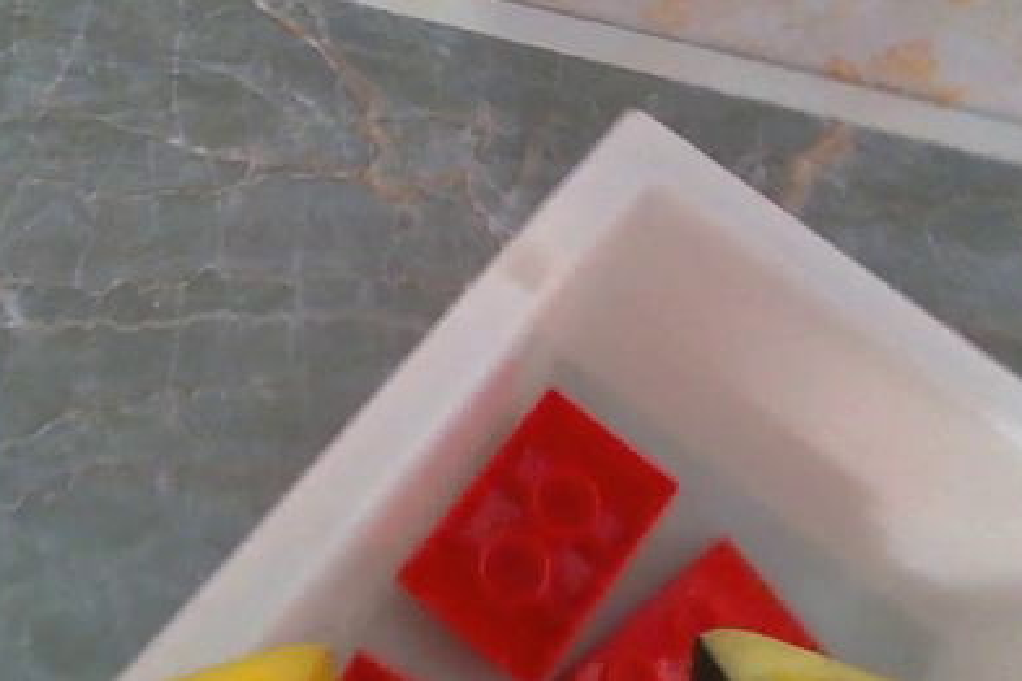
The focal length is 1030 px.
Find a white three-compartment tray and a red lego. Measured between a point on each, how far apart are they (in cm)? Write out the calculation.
White three-compartment tray: pixel (971, 549), depth ≈ 17.6 cm
Red lego: pixel (526, 554), depth ≈ 18.7 cm
Difference across the image ≈ 7.7 cm
Depth difference = 18.7 - 17.6 = 1.1 cm
Straight-line distance = √(difference across the image² + depth difference²) = √(7.7² + 1.1²) = 7.8 cm
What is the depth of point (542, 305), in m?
0.148
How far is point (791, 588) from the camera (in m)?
0.209
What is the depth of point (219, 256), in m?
0.230
